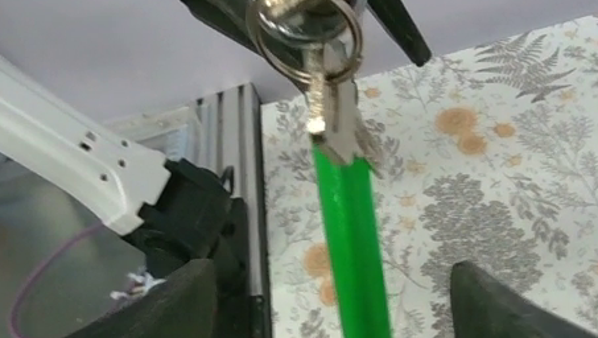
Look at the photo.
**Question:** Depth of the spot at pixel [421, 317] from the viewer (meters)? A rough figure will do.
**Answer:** 0.49 m or so.

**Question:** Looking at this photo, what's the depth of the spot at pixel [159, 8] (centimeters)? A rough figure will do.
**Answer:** Maybe 71 cm.

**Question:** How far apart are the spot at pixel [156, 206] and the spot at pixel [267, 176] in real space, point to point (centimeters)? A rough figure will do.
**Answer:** My estimate is 21 cm.

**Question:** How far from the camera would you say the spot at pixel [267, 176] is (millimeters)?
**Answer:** Looks like 669 mm.

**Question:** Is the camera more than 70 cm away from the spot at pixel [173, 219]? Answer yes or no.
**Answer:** no

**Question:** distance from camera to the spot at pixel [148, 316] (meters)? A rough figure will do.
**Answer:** The depth is 0.10 m.

